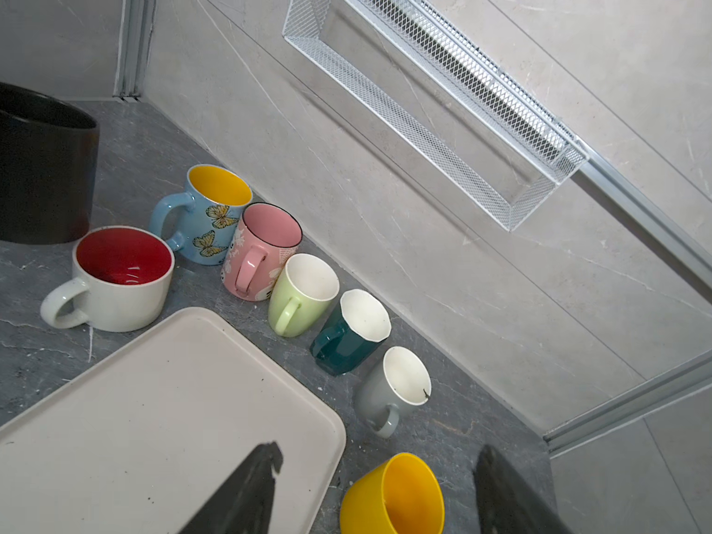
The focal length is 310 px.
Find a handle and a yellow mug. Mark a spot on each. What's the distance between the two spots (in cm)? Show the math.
Handle: at (72, 287), depth: about 29.7 cm
Yellow mug: at (373, 531), depth: about 31.0 cm
Gap across the image: about 36.5 cm
Depth gap = 31.0 - 29.7 = 1.3 cm
Distance = sqrt(gap across the image^2 + depth gap^2) = sqrt(36.5^2 + 1.3^2) = 36.5 cm
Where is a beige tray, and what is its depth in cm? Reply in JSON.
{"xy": [91, 477], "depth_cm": 27.1}
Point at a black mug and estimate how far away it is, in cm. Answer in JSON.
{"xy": [23, 194], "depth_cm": 23.6}
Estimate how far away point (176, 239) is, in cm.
43.4
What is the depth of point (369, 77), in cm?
54.8
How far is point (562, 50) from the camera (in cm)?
45.1
